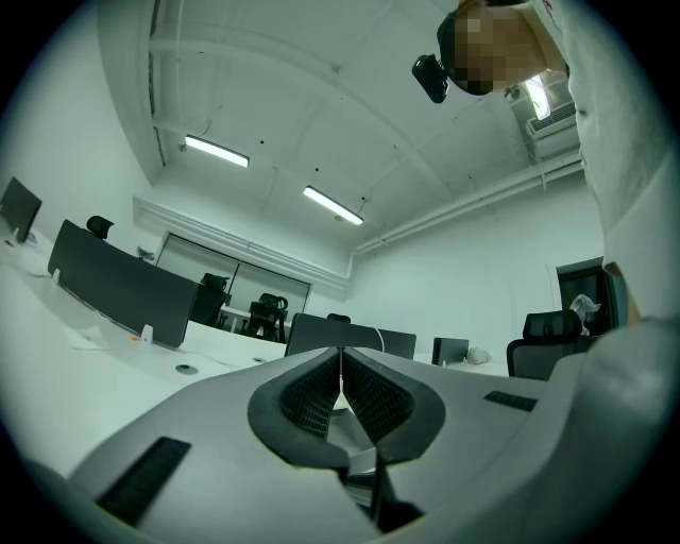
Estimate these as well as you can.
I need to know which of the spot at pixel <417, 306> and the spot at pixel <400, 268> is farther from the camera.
the spot at pixel <400, 268>
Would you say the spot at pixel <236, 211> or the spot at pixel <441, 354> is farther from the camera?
the spot at pixel <236, 211>
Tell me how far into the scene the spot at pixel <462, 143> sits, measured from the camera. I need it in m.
roughly 1.68 m
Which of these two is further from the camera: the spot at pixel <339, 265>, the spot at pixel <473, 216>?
the spot at pixel <339, 265>
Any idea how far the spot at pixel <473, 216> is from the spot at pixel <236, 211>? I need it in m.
roughly 4.96 m
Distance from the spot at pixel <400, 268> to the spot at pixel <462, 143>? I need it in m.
roughly 2.57 m
